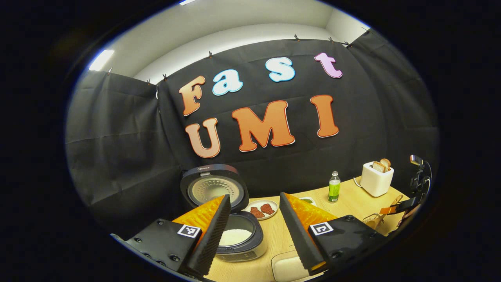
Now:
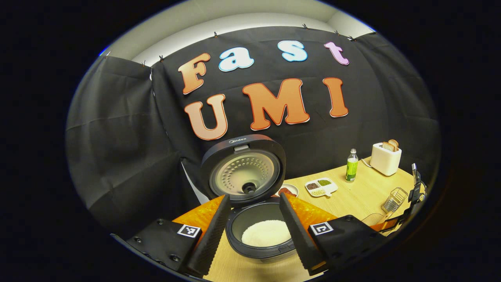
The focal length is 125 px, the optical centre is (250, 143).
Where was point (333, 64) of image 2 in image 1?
[323, 78]
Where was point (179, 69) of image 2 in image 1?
[180, 90]
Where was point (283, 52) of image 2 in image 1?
[270, 72]
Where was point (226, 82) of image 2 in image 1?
[218, 106]
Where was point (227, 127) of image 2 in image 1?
[220, 148]
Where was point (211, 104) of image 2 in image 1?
[206, 127]
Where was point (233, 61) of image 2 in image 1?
[224, 84]
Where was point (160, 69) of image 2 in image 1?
[164, 87]
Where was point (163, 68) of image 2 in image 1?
[167, 87]
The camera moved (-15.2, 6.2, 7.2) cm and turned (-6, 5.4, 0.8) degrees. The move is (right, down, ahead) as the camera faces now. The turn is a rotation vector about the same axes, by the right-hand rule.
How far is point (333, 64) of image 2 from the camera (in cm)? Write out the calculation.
Match in image 1: (323, 78)
Lens distortion: too large to triangulate
Depth by eye: about 54.9 cm
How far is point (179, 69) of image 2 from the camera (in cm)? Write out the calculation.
Match in image 1: (180, 90)
Lens distortion: too large to triangulate
Depth by eye: about 72.1 cm
